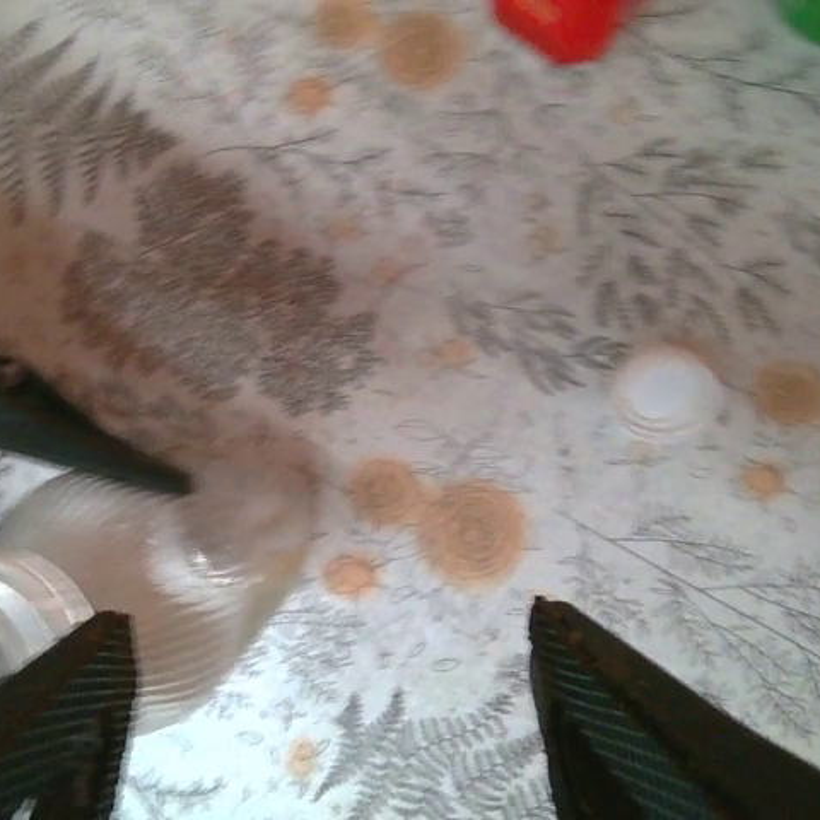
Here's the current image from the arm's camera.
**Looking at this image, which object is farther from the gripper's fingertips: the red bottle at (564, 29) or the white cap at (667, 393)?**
red bottle

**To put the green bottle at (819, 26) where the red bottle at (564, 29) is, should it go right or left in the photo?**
left

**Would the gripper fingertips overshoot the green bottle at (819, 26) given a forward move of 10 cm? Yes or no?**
no

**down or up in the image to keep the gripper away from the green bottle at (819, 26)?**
down

